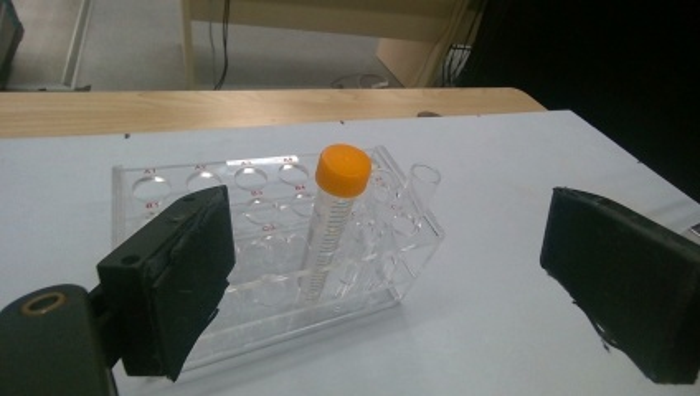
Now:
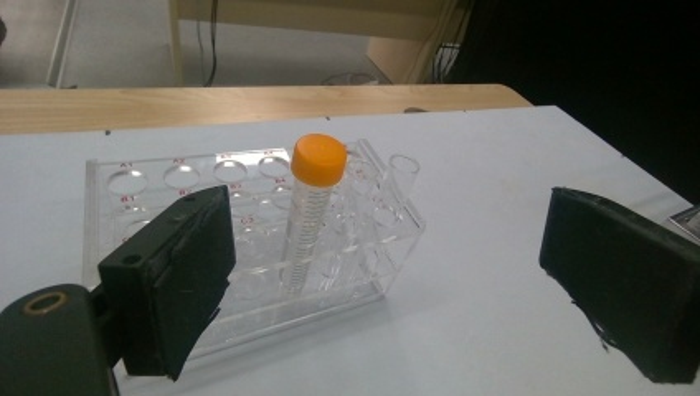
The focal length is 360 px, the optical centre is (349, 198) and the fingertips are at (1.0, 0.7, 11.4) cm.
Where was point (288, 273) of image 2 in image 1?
[306, 280]
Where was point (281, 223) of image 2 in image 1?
[298, 229]
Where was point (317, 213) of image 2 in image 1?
[340, 223]
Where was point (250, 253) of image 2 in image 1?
[269, 259]
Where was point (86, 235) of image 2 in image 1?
[113, 239]
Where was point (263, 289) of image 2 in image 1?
[282, 296]
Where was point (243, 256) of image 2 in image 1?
[262, 263]
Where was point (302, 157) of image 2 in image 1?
[328, 168]
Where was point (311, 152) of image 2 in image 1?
[336, 163]
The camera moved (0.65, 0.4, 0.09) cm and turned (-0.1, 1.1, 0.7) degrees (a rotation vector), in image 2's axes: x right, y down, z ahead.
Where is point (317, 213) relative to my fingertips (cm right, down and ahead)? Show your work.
Match in image 1: (340, 223)
Lens distortion: small
Without the rotation = (340, 223) rotated by (0.1, -1.1, -0.7) degrees = (333, 223)
Shift in x = 333 - 317 = 16 px
Pixels from centre = 333 - 349 = -16 px
Depth = (focal length · move right - pixels from centre · move ahead) / shift = (360 · 0.65 - (-16) · 0.09) / 16 = (234 - (-1.44)) / 16 = 235.44 / 16 = 14.7 cm
Right of the camera = (x - centre x) · depth / focal length = (317 - 349) · 14.7 / 360 = -1.3 cm
Down from the camera = (y - centre y) · depth / focal length = (213 - 198) · 14.7 / 360 = 0.6 cm
From the fingertips = (right, down, depth) - fingertips = (-1.3, 0.6, 14.7) - (1.0, 0.7, 11.4) = (-2.3, -0.1, 3.3) cm
Is that point where the fingertips would close? no
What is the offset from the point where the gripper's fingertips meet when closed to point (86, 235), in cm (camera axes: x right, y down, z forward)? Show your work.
Match in image 1: (113, 239)
Lens distortion: small
Without the rotation = (113, 239) rotated by (0.1, -1.1, -0.7) degrees = (104, 242)
Shift in x = 104 - 86 = 18 px
Pixels from centre = 104 - 349 = -245 px
Depth = (focal length · move right - pixels from centre · move ahead) / shift = (360 · 0.65 - (-245) · 0.09) / 18 = (234 - (-22.05)) / 18 = 256.05 / 18 = 14.2 cm
Right of the camera = (x - centre x) · depth / focal length = (86 - 349) · 14.2 / 360 = -10.4 cm
Down from the camera = (y - centre y) · depth / focal length = (235 - 198) · 14.2 / 360 = 1.5 cm
From the fingertips = (right, down, depth) - fingertips = (-10.4, 1.5, 14.2) - (1.0, 0.7, 11.4) = (-11.4, 0.8, 2.8) cm
Is that point where the fingertips would close? no
